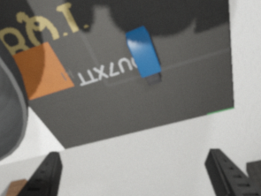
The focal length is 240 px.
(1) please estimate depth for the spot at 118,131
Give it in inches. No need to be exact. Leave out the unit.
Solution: 10
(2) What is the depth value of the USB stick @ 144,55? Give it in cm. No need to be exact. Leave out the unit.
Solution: 19
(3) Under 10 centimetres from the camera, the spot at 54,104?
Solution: No
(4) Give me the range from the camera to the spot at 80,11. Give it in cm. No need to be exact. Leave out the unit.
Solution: 18
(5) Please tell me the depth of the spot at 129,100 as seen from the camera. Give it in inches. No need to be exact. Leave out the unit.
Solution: 9
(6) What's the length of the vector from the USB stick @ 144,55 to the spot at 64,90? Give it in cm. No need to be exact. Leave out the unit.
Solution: 8
